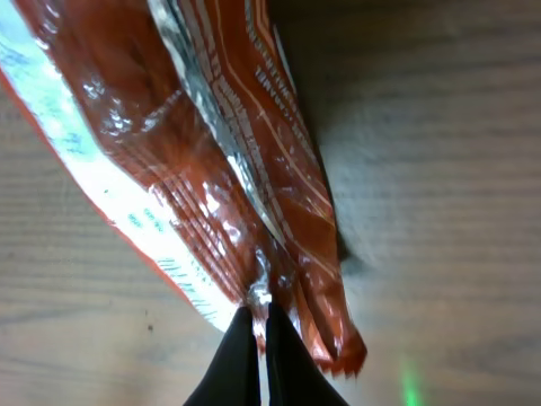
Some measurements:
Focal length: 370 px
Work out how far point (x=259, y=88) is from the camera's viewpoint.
7.0 centimetres
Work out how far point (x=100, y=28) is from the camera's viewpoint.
6.0 centimetres
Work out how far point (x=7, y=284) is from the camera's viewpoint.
13.5 centimetres
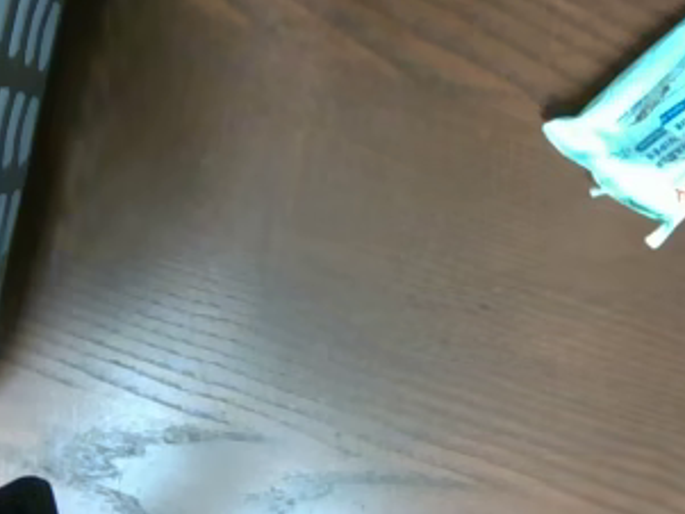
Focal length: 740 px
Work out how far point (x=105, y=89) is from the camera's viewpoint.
33.5 centimetres
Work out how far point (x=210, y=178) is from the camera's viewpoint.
34.3 centimetres
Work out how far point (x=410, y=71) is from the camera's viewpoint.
34.4 centimetres
